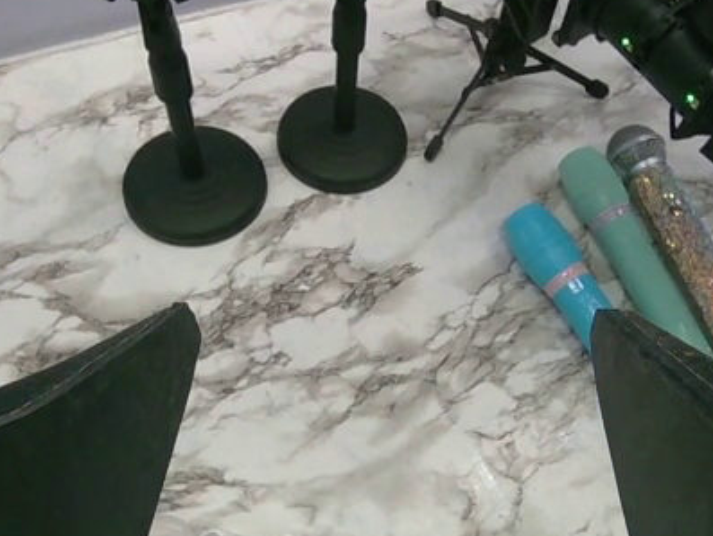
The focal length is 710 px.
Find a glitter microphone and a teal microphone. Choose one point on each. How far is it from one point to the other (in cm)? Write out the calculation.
Glitter microphone: at (636, 151), depth ≈ 58.6 cm
Teal microphone: at (597, 195), depth ≈ 56.4 cm
Gap across the image ≈ 5.4 cm
Depth gap = 58.6 − 56.4 = 2.2 cm
Total distance = √(gap across the image² + depth gap²) = √(5.4² + 2.2²) = 5.8 cm
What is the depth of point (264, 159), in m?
0.584
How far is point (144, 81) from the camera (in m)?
0.612
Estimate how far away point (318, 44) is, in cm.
66.4
